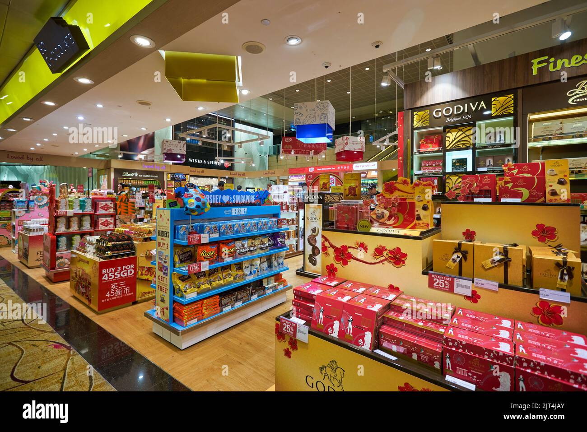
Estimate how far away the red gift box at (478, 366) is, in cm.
114.0
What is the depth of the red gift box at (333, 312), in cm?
159.7
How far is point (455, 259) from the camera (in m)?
1.748
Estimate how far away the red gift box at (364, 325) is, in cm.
147.6
